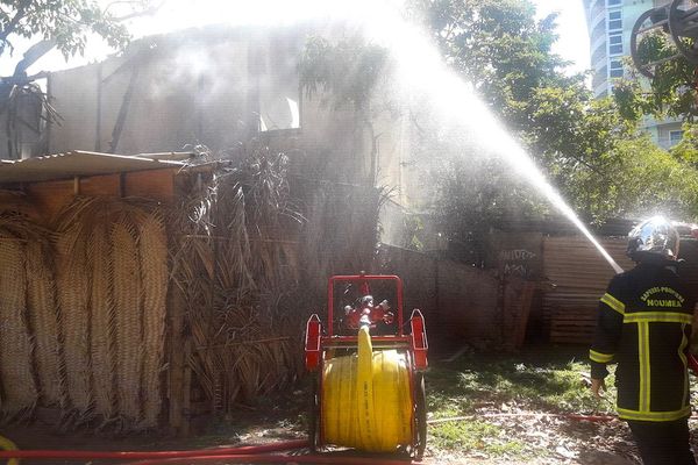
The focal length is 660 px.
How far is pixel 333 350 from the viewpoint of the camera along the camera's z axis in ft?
18.9

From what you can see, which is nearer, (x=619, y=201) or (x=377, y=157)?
(x=377, y=157)

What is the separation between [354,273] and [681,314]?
5980mm

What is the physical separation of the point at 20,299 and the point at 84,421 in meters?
1.51

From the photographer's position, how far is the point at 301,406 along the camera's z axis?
23.9 feet

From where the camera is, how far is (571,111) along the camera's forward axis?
1468 cm

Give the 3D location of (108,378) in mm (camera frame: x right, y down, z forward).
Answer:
(-2367, 1438, 6484)

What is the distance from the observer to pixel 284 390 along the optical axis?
7812 millimetres

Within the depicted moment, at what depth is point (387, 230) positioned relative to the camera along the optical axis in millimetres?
12523

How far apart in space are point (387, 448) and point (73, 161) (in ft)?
11.4

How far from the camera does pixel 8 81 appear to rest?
12188 millimetres

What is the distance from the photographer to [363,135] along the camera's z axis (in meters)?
13.5

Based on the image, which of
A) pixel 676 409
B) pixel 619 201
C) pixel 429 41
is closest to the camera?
pixel 676 409

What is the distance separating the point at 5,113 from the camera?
12562 mm

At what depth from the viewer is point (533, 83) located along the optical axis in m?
15.9

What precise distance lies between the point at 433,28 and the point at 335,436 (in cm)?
1035

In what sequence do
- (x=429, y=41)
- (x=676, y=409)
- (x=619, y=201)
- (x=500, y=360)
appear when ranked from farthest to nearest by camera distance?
1. (x=619, y=201)
2. (x=429, y=41)
3. (x=500, y=360)
4. (x=676, y=409)

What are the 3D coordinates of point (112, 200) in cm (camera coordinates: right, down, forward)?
(-230, -31, 638)

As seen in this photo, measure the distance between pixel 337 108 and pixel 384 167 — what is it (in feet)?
8.38

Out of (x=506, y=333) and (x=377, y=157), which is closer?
(x=506, y=333)

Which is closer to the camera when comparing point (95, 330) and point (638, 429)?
point (638, 429)

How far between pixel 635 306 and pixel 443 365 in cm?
651

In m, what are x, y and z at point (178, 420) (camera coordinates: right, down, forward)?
(-1.61, 1.78, 6.23)
